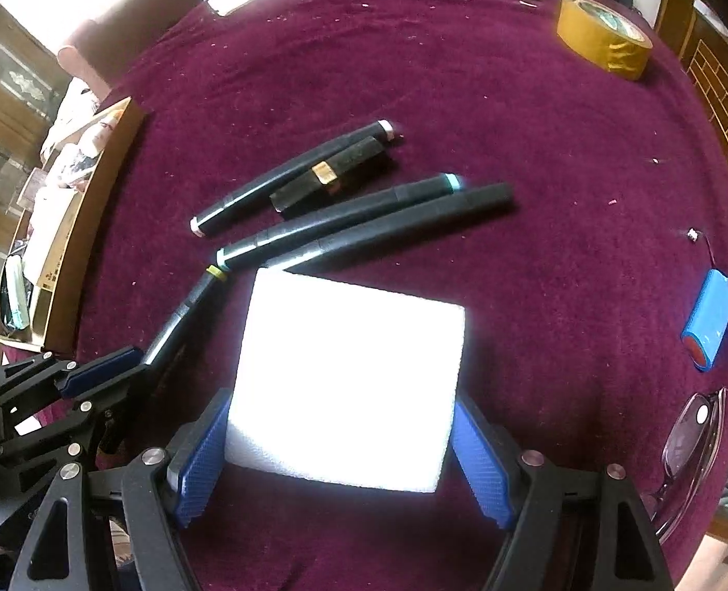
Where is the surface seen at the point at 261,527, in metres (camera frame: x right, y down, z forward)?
(-0.055, 0.129, 0.137)

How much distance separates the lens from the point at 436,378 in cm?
10.6

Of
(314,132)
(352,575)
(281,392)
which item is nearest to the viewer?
(281,392)

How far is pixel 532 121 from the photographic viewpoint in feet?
0.59

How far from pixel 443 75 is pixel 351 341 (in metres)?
0.23

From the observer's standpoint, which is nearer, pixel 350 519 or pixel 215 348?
pixel 350 519

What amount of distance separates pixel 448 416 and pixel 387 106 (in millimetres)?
206

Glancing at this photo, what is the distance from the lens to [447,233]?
16.9cm

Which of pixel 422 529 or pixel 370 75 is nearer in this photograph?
pixel 422 529

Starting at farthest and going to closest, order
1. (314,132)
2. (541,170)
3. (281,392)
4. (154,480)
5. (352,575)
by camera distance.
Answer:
(314,132)
(541,170)
(352,575)
(281,392)
(154,480)

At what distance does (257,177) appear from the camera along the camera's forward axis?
0.619 ft

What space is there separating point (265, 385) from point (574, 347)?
0.490 ft

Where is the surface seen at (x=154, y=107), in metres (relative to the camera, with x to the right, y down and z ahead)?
(-0.251, -0.236, 0.278)

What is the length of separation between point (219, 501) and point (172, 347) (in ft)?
0.32

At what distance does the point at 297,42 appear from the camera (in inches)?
10.01

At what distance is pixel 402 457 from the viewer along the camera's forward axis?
0.321 feet

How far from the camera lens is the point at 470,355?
14.9 centimetres

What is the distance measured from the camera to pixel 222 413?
3.76 inches

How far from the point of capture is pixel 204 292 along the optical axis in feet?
0.57

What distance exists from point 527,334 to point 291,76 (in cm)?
27.7

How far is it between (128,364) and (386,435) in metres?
0.16

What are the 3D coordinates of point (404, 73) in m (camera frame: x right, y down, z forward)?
(0.037, -0.180, 0.212)

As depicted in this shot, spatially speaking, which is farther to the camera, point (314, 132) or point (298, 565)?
point (314, 132)
